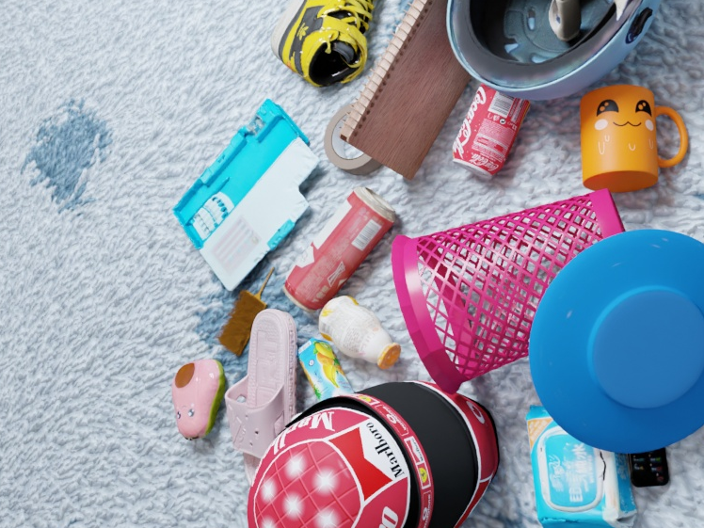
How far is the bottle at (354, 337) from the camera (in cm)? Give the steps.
Edge pixels: (326, 303), (390, 367)
Actual size parallel to the image plane ≈ 11.2 cm
Size in pixels = √((390 - 326)² + (367 - 303)²) = 91 px
Focal length ≈ 860 px
Distance from the camera = focal length · actual size / size in pixels = 860 · 11.2 / 91 = 105.8 cm
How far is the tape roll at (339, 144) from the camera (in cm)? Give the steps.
Edge pixels: (337, 110), (368, 174)
Actual size parallel to the image plane ≈ 9.4 cm
Size in pixels = √((368 - 337)² + (174 - 110)²) = 71 px
Distance from the camera = focal length · actual size / size in pixels = 860 · 9.4 / 71 = 113.9 cm
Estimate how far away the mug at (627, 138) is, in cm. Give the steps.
Edge pixels: (580, 138), (688, 138)
Actual size parallel to the image plane ≈ 11.7 cm
Size in pixels = 688 - 580 = 108 px
Distance from the camera = focal length · actual size / size in pixels = 860 · 11.7 / 108 = 93.2 cm
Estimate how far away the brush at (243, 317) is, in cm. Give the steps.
Edge pixels: (274, 267), (232, 352)
Actual size parallel to the image plane ≈ 13.2 cm
Size in pixels = √((274 - 232)² + (352 - 267)²) = 95 px
Distance from the camera = focal length · actual size / size in pixels = 860 · 13.2 / 95 = 119.5 cm
